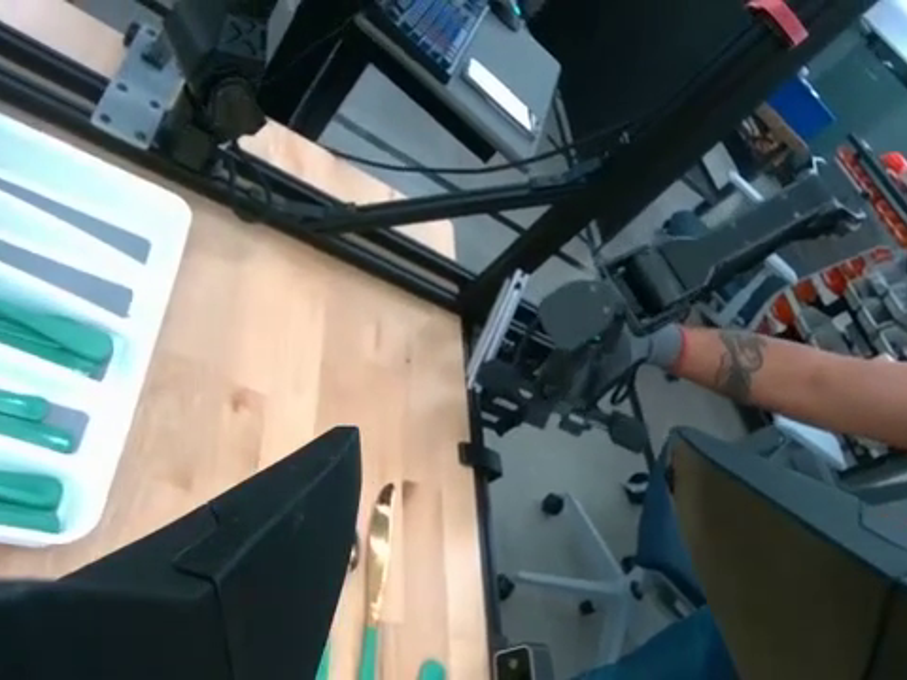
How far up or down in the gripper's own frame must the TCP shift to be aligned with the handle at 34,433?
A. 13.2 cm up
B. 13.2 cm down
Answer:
B. 13.2 cm down
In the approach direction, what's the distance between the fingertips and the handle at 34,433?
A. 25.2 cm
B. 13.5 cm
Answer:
A. 25.2 cm
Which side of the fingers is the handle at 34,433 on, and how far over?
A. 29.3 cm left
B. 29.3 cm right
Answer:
A. 29.3 cm left
